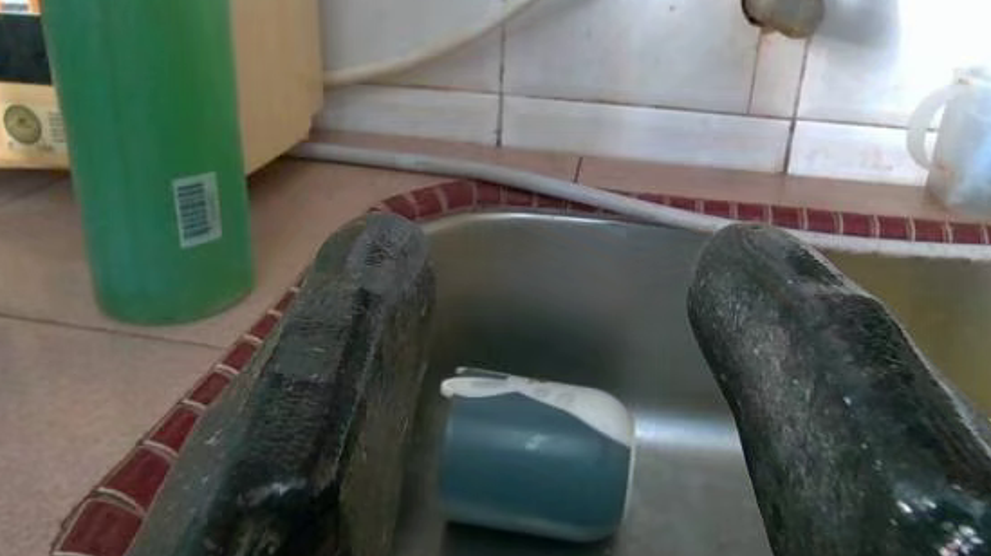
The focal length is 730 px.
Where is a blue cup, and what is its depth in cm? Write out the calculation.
Location: (533, 457)
Opposite edges: (442, 443), (630, 472)
Size in pixels = sqrt((630 - 442)**2 + (472 - 443)**2) = 190 px
True size ~ 9.3 cm
Depth = focal length * true size / size in pixels = 730 * 9.3 / 190 = 35.7 cm
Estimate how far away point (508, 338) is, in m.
0.43
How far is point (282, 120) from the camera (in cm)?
39.6
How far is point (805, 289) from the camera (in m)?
0.08
